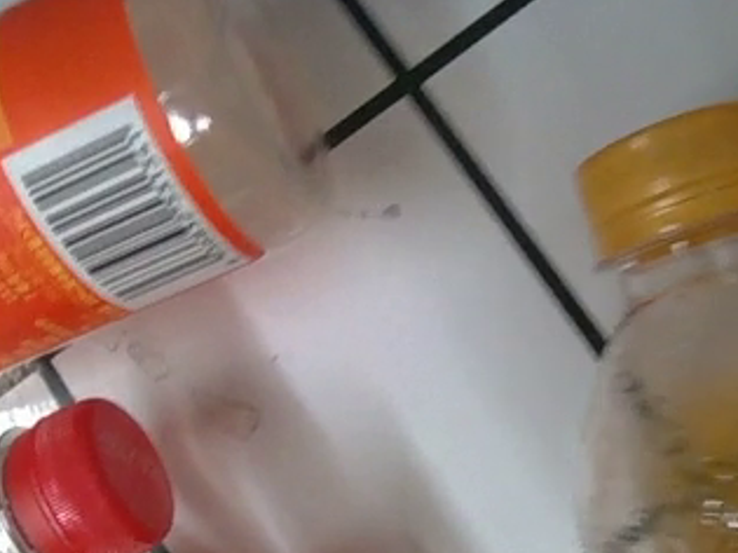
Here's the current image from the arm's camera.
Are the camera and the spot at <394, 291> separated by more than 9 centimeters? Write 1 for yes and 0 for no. 1
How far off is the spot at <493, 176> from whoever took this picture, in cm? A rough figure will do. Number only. 19
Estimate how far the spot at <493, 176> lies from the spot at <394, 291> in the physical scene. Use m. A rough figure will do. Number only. 0.03
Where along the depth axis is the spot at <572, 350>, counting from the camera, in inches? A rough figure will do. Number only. 7
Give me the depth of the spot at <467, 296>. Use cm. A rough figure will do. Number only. 19
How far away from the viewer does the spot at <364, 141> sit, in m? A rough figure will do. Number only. 0.19
